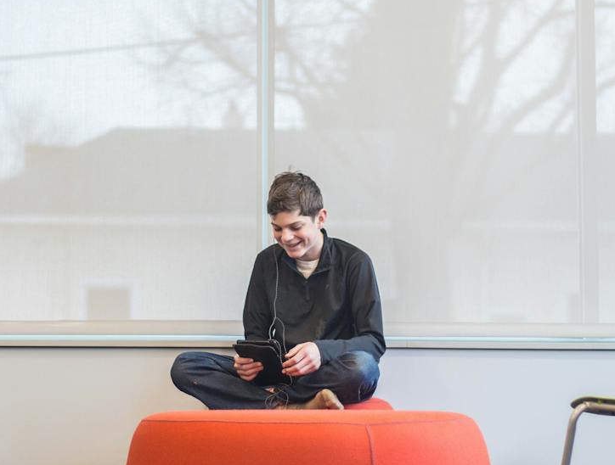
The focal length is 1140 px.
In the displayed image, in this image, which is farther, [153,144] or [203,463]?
[153,144]

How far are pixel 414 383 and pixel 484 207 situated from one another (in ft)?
2.46

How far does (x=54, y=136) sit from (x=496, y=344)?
6.27 ft

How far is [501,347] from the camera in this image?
4.44 metres

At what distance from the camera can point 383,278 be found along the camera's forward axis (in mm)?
4492

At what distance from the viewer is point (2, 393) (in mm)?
4358

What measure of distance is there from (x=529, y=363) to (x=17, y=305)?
201 centimetres

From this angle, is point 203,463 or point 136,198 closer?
point 203,463

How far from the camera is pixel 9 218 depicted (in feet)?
14.7

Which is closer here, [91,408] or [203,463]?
[203,463]

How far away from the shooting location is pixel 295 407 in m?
3.91

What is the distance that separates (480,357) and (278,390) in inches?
35.9

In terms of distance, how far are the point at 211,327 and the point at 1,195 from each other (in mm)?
981

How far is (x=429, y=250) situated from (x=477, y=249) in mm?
192

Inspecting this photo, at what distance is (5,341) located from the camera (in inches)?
172

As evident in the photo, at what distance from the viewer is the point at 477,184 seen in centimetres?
455

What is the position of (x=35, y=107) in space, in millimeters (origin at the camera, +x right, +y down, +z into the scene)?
(-1080, -497, 4513)

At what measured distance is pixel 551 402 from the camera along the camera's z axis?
14.5 ft

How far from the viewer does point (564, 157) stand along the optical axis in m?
4.58

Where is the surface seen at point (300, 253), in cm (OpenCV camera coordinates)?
(-3, 7, 408)

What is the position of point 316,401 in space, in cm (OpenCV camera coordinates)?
(3, 57, 384)
